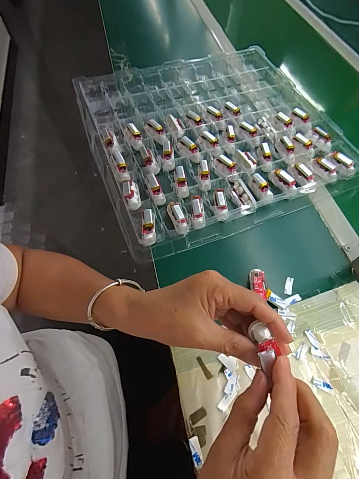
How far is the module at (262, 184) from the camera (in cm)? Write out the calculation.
Opposite edges: (254, 173), (266, 199)
Physical size ≈ 5.0 cm
Size in the image = √((266 − 254)² + (199 − 173)²) = 29 px
Focal length ≈ 250 px
Distance = focal length × physical size / size in the image = 250 × 5.0 / 29 = 43.1 cm
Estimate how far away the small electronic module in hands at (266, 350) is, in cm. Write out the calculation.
Opposite edges: (249, 325), (272, 386)
Physical size ≈ 5.4 cm
Size in the image = √((272 − 249)² + (386 − 325)²) = 65 px
Distance = focal length × physical size / size in the image = 250 × 5.4 / 65 = 20.8 cm
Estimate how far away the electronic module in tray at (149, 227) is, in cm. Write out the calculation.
Opposite edges: (148, 208), (148, 246)
Physical size ≈ 5.9 cm
Size in the image = 246 − 208 = 38 px
Distance = focal length × physical size / size in the image = 250 × 5.9 / 38 = 38.8 cm
